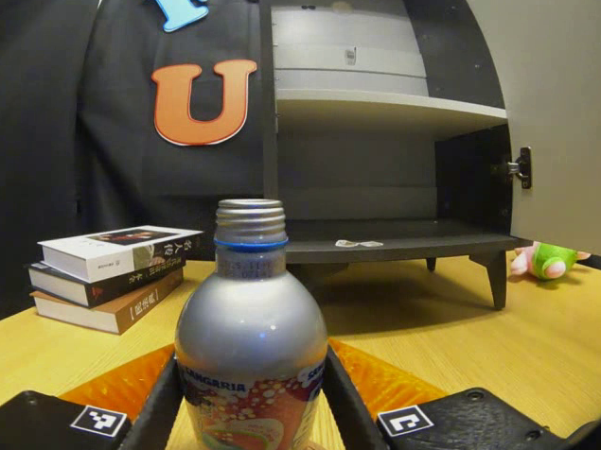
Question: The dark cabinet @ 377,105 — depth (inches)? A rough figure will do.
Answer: 13 inches

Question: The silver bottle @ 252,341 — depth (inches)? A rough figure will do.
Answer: 3 inches

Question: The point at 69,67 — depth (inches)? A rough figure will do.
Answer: 23 inches

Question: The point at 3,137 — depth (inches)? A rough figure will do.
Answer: 18 inches

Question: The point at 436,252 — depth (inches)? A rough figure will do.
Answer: 13 inches

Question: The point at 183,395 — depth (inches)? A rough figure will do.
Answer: 4 inches

